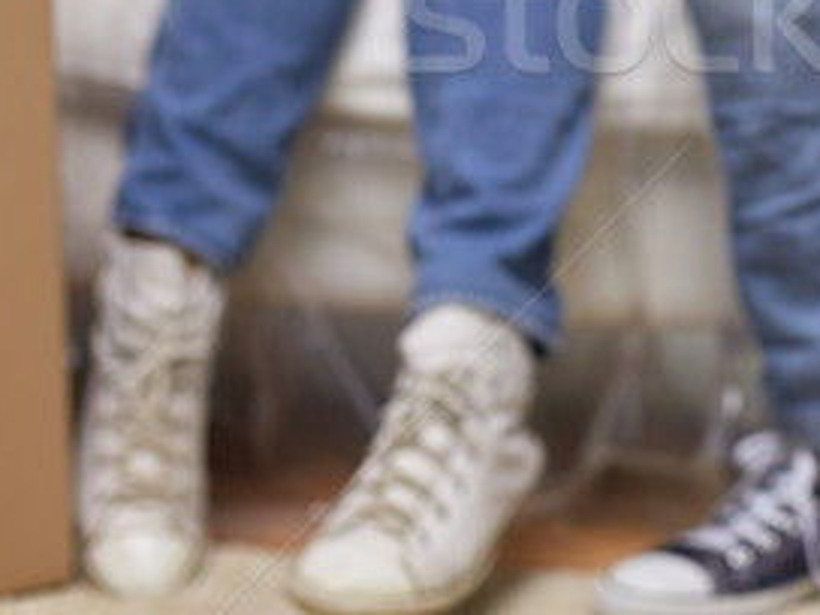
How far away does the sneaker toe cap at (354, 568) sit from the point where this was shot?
1.88 meters
